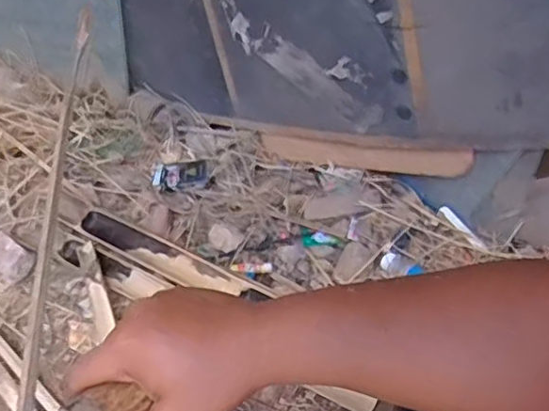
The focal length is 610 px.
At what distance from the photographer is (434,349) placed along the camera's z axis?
0.343 meters

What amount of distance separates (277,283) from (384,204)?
24.0cm

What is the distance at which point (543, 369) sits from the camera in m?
0.327

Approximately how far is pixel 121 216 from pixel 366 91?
1.681 ft

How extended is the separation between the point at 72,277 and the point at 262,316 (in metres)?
0.851

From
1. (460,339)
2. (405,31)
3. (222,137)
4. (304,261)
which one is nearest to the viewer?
(460,339)

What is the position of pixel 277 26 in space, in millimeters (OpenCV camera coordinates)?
(13, -302, 1077)

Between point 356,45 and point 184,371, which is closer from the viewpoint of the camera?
point 184,371

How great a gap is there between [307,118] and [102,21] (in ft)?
1.782

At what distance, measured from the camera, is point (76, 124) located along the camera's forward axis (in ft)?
4.559

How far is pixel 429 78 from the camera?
929 mm

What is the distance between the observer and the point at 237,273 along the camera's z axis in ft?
3.603

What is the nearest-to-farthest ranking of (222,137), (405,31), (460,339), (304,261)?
1. (460,339)
2. (405,31)
3. (304,261)
4. (222,137)

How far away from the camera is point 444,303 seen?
345 millimetres

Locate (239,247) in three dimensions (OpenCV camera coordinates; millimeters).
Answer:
(-57, 80, 1115)

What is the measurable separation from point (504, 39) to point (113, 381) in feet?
2.371

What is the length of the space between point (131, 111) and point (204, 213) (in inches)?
14.40

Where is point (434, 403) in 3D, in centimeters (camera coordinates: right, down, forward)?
(9.9, 12.1, 35.2)

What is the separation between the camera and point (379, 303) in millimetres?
359

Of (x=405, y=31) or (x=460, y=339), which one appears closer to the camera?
(x=460, y=339)

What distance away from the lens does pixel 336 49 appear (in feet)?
3.298

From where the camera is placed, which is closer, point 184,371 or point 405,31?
point 184,371

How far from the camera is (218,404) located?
1.217ft
